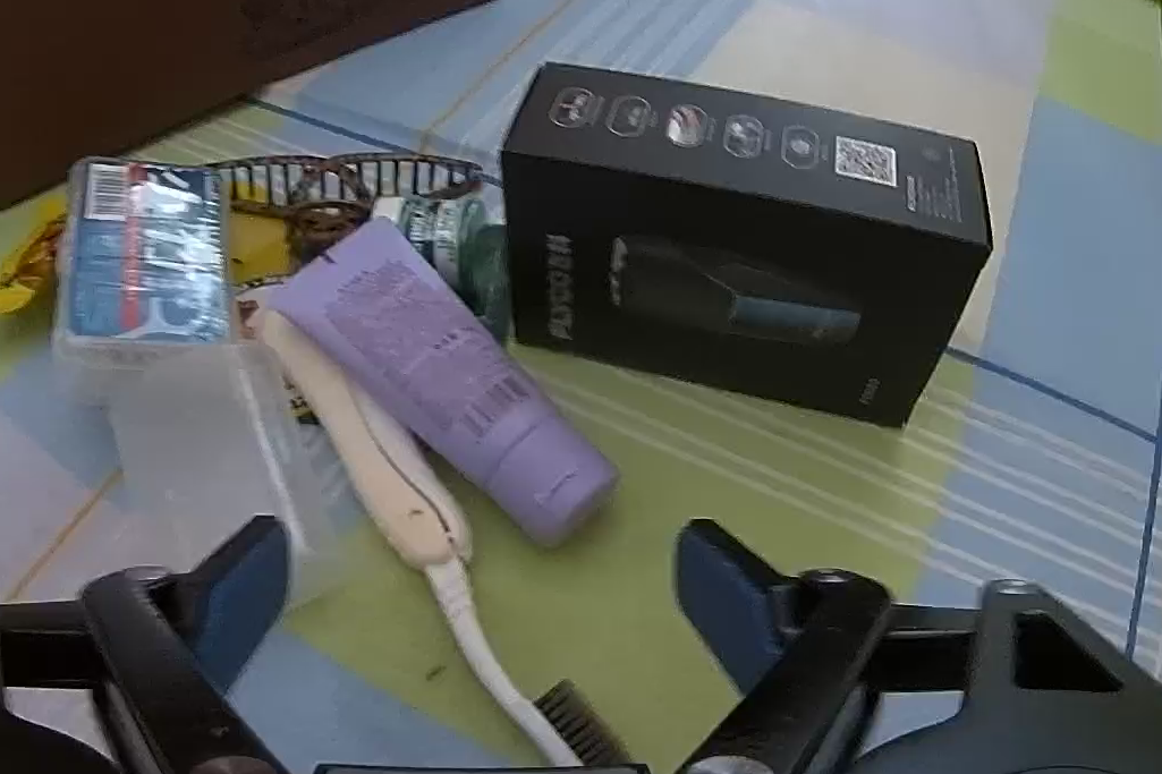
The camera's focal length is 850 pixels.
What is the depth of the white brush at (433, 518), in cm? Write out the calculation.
Physical size ≈ 2.0 cm
Endpoints: (391, 546), (456, 503)
Size in pixels = sqrt((456 - 391)^2 + (546 - 503)^2) = 78 px
Depth = focal length * physical size / size in pixels = 850 * 2.0 / 78 = 21.8 cm
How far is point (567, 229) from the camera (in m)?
0.222
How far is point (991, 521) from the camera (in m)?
0.213
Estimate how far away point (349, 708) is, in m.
0.199
